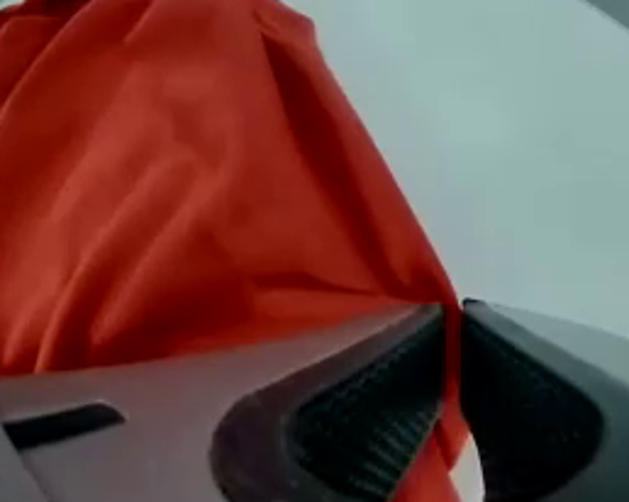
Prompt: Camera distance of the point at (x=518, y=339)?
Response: Close to 3.2 inches.

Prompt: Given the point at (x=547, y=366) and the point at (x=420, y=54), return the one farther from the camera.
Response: That's the point at (x=420, y=54).

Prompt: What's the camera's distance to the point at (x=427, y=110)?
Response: It's roughly 5.4 inches from the lens.

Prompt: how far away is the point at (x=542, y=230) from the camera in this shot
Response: Roughly 4.5 inches from the viewpoint.

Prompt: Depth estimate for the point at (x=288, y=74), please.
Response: I'd say 6.0 inches.

